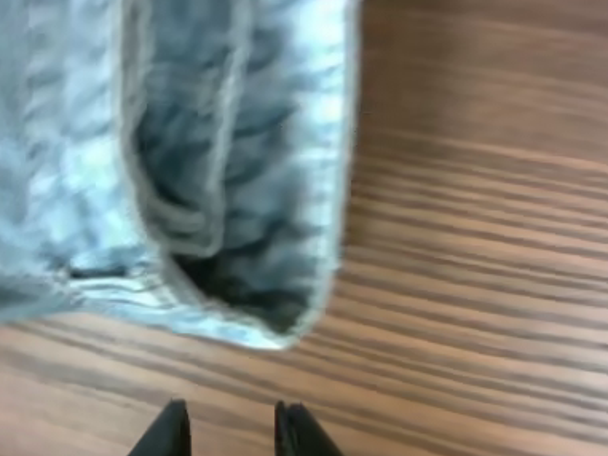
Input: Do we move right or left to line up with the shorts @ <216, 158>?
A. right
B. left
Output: B.
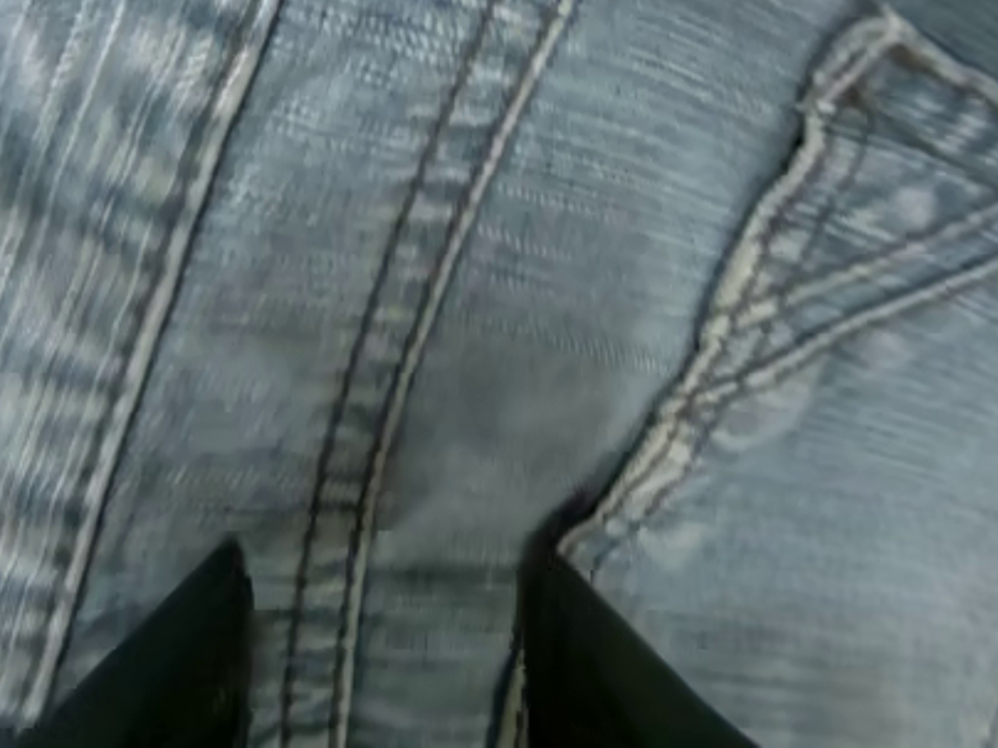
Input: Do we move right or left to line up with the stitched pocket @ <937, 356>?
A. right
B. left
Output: A.
